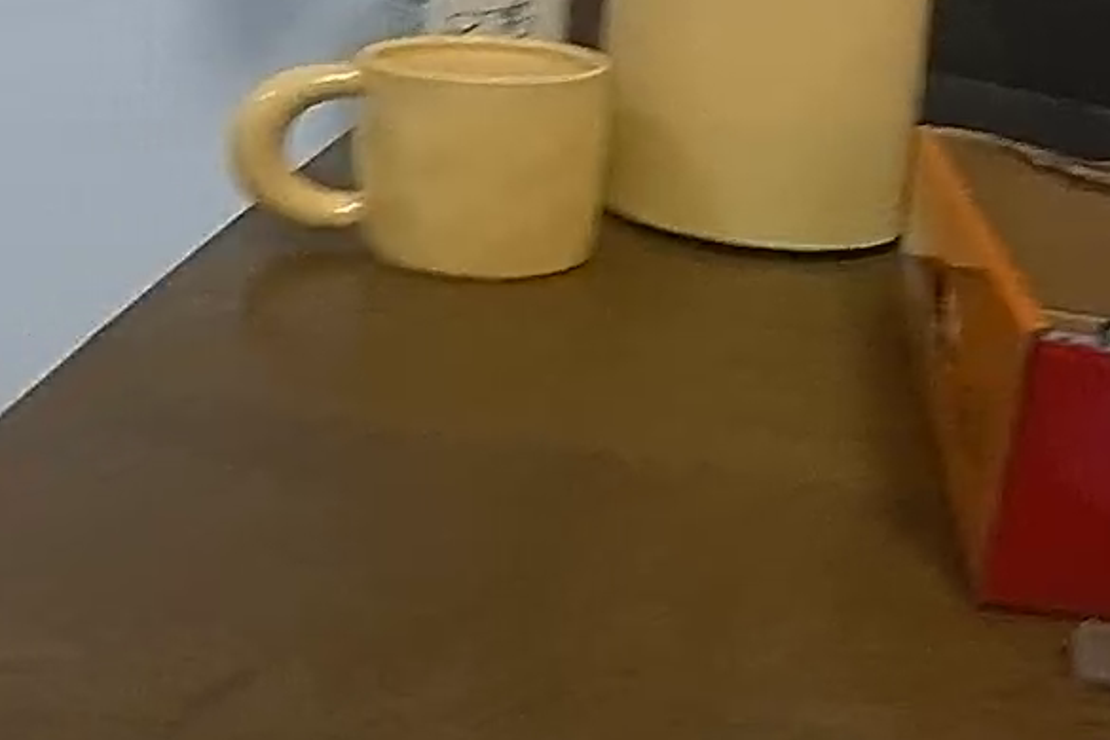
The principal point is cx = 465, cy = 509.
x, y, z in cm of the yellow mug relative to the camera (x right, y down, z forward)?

(1.2, -12.2, 49.7)

